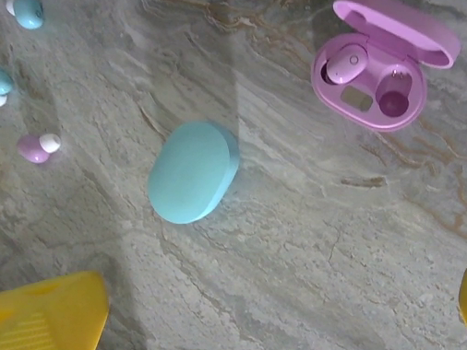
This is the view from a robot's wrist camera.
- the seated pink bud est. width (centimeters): 1.5
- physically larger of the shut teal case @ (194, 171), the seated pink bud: shut teal case
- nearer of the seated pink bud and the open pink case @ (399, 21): open pink case
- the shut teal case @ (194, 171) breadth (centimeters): 4.2
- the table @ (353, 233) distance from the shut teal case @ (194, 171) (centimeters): 9.4
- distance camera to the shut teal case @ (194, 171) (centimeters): 19.3
